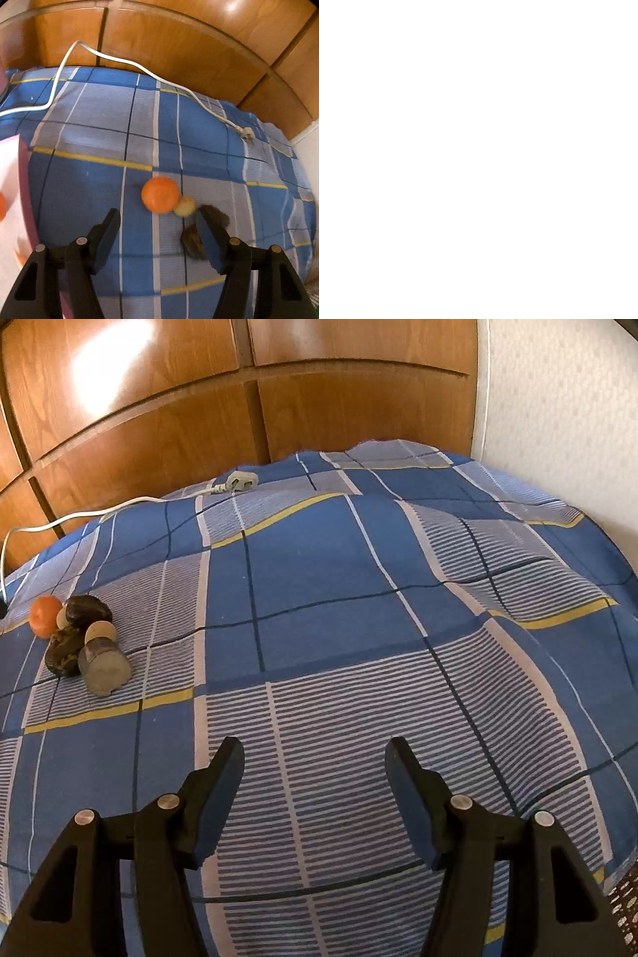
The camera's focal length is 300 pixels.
How far is the point at column 77, row 756 from me, looking through this camera?
[A] 0.21 metres [B] 0.13 metres
[B]

Along the viewing direction, how far away is the point at column 421, row 906?
[A] 0.08 metres [B] 0.13 metres
[A]

Range to the point at column 412, row 436?
[A] 1.12 metres [B] 0.69 metres [C] 0.43 metres [D] 0.26 metres
[C]

How far away does the point at column 404, row 585 sit from the point where this was shot?
[A] 0.10 metres [B] 0.20 metres
[B]

Looking at this photo, what's the depth of the point at column 195, row 570?
[A] 0.13 metres [B] 0.23 metres [C] 0.04 metres [D] 0.07 metres
[B]

Tell me the distance from the camera to the point at column 516, row 537.
[A] 0.99 metres [B] 0.38 metres [C] 0.62 metres [D] 0.24 metres
[D]

Give me the depth of the point at column 333, row 810.
[A] 0.36 metres [B] 0.20 metres [C] 0.11 metres [D] 0.65 metres
[C]

